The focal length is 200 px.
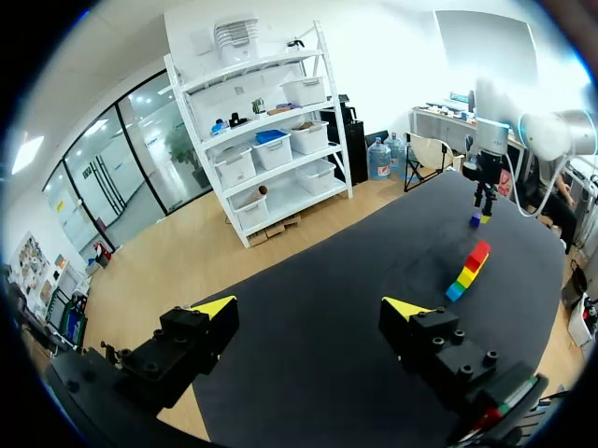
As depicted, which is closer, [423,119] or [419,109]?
[419,109]

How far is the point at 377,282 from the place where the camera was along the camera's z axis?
410 millimetres

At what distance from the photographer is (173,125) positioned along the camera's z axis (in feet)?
6.389

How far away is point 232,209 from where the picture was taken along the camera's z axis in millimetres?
1488

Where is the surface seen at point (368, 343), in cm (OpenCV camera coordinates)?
(11.4, 21.7, 31.1)

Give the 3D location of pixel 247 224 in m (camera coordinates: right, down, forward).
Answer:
(-0.515, -0.032, 1.617)

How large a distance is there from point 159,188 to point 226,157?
1.947m

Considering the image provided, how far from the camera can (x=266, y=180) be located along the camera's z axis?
75.75 inches

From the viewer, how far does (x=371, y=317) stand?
13.80 inches

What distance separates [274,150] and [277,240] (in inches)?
29.52

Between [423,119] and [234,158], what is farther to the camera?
[423,119]

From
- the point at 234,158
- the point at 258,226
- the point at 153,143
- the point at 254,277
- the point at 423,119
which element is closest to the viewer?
the point at 254,277

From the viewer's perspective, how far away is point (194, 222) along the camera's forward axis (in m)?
2.198

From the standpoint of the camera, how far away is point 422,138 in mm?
1327

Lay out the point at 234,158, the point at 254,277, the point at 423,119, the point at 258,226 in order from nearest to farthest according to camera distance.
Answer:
the point at 254,277 → the point at 234,158 → the point at 258,226 → the point at 423,119

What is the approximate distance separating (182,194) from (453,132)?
430.2 centimetres

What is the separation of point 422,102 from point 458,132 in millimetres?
719

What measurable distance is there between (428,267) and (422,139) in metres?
1.433

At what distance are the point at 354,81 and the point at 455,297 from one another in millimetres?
2381

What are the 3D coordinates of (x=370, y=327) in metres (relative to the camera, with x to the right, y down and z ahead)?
(0.122, 0.193, 0.336)

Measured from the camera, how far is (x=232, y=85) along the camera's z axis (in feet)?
4.196

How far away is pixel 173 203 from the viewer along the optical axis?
2.549 meters

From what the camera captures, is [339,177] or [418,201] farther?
[339,177]
